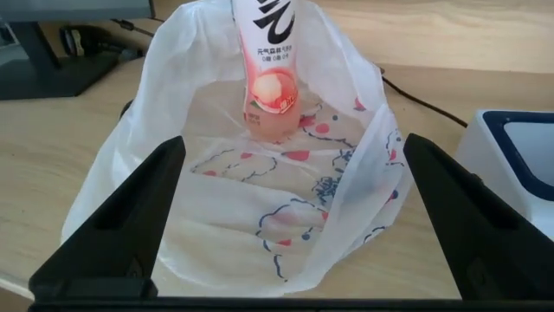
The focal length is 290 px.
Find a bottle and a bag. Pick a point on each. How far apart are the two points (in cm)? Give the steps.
Bottle: at (264, 17), depth ≈ 24.9 cm
Bag: at (283, 203), depth ≈ 24.9 cm
Difference across the image ≈ 16.3 cm
Depth difference = 24.9 - 24.9 = 0.0 cm
Straight-line distance = √(difference across the image² + depth difference²) = √(16.3² + 0.0²) = 16.3 cm
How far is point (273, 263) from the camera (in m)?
0.20
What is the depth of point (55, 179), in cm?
30.4
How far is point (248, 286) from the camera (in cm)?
17.6
